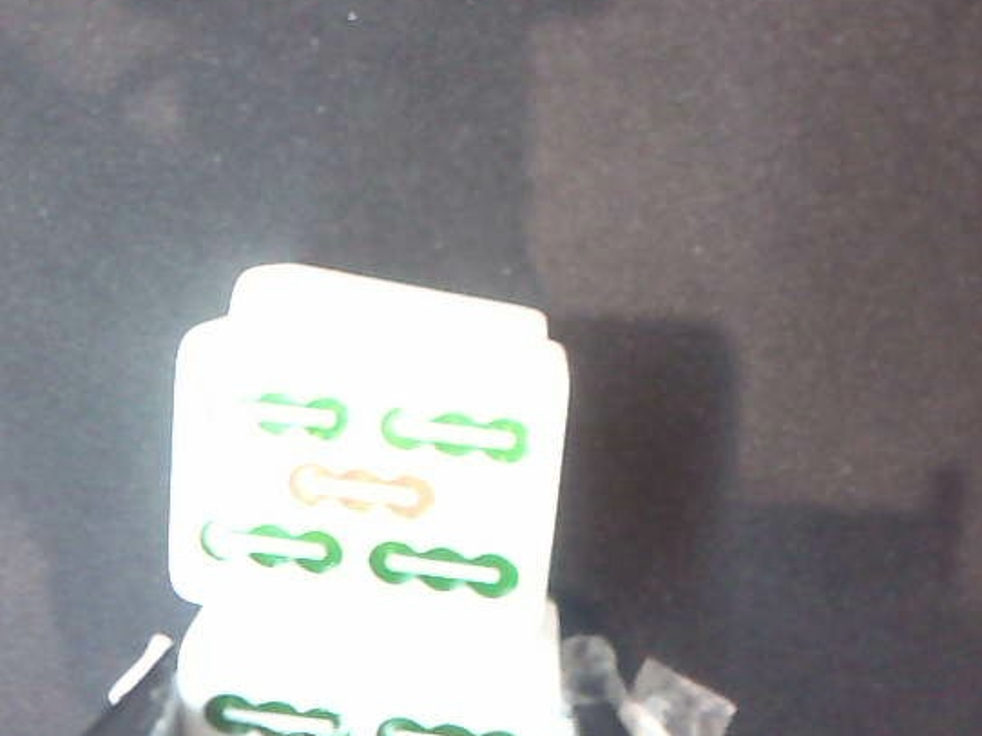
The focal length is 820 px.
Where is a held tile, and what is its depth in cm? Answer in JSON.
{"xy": [370, 695], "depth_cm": 9.4}
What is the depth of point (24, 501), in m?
0.15
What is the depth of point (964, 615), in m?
0.13
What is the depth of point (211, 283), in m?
0.14
